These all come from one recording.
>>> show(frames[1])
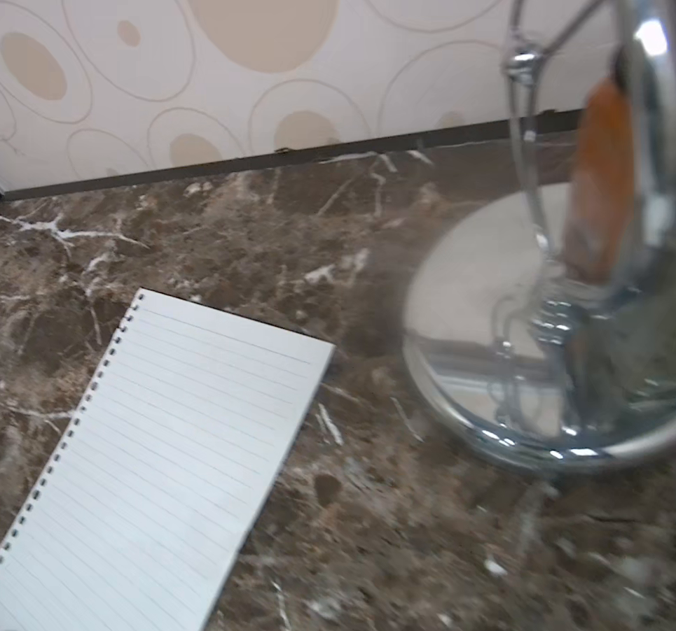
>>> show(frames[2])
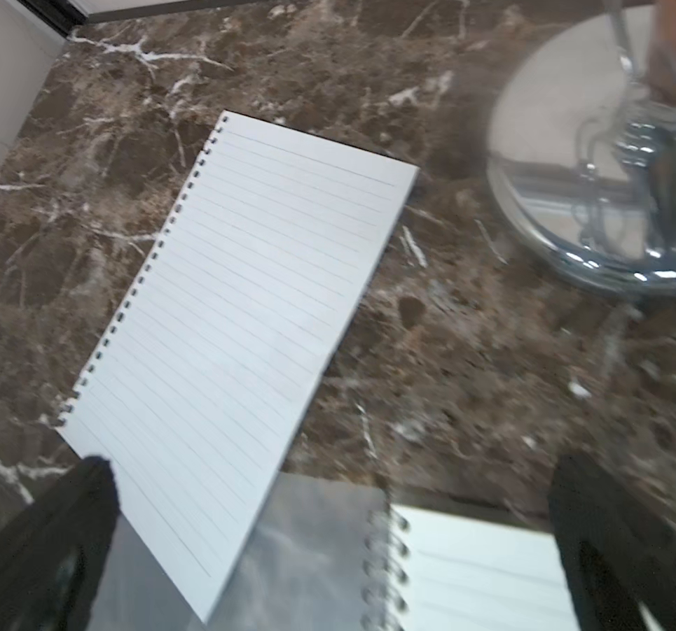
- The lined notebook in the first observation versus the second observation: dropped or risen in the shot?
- Dropped
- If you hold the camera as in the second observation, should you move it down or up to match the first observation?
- Up
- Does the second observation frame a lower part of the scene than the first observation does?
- Yes
